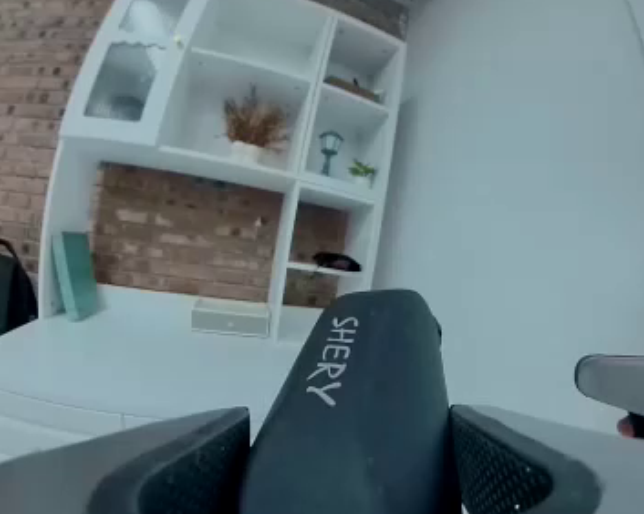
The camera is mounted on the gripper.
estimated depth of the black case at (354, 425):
6.8 centimeters
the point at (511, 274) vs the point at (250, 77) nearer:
the point at (511, 274)
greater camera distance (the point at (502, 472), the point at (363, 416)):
the point at (363, 416)
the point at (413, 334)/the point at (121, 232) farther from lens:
the point at (121, 232)
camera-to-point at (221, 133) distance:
94.3 centimeters
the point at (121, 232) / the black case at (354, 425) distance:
114.0 centimeters
